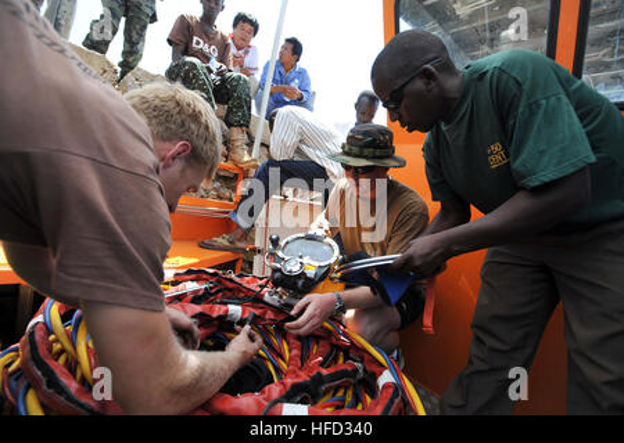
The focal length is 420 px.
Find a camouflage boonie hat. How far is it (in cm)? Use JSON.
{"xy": [369, 147], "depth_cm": 156.4}
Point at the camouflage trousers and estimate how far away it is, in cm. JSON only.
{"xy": [215, 90], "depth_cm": 279.8}
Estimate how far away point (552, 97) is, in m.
0.92
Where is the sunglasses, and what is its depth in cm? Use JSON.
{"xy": [400, 89], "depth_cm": 105.0}
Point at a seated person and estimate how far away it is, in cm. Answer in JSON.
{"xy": [369, 238], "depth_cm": 161.4}
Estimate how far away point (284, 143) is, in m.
2.32
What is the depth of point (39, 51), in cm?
65.2
